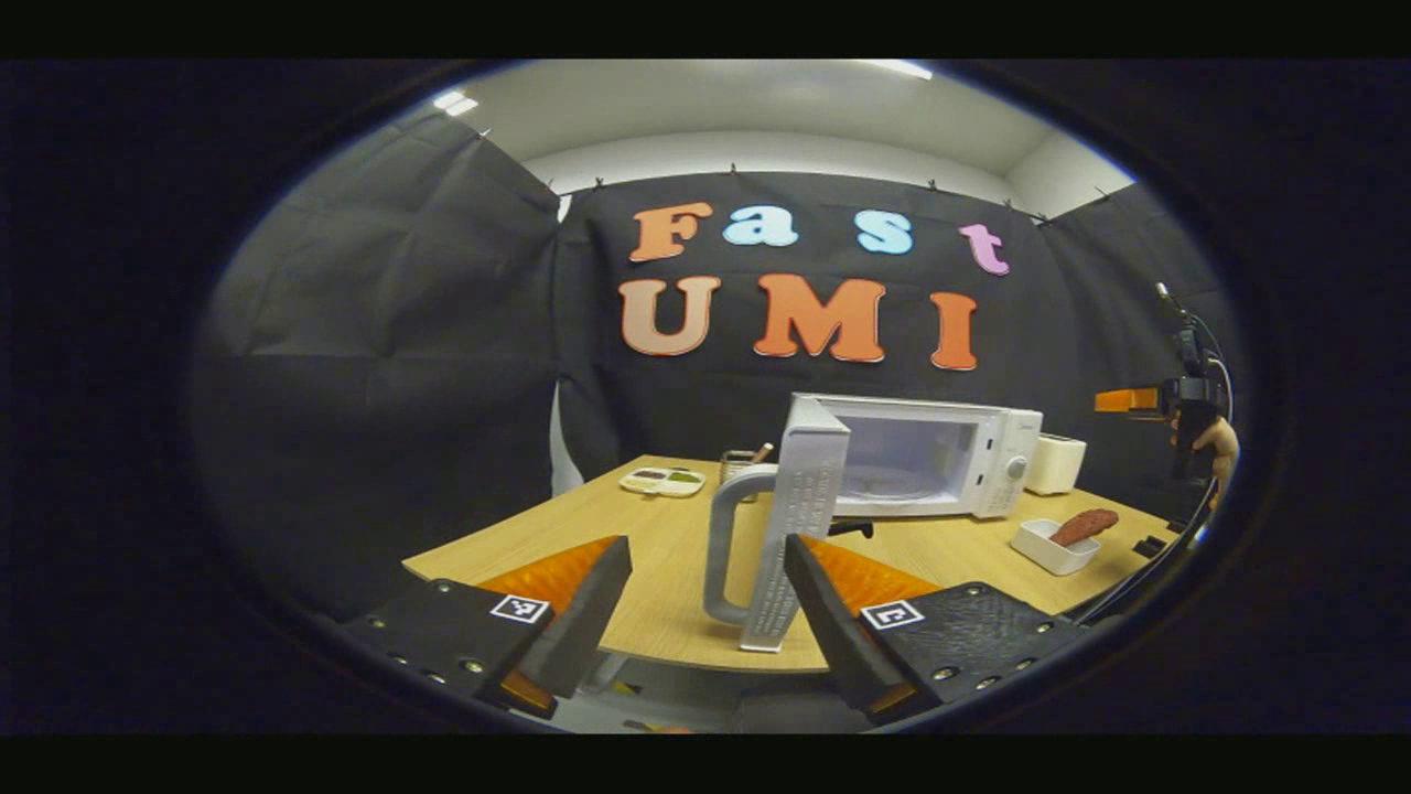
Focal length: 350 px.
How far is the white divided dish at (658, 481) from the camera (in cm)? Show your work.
True span ≈ 18.2 cm
Edge pixels: (620, 480), (703, 484)
Apparent span = √((703 - 620)² + (484 - 480)²) = 83 px
Depth = focal length · true span / apparent span = 350 · 18.2 / 83 = 76.7 cm
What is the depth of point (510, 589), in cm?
8.6
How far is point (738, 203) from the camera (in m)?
1.039
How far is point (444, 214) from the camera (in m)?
0.643
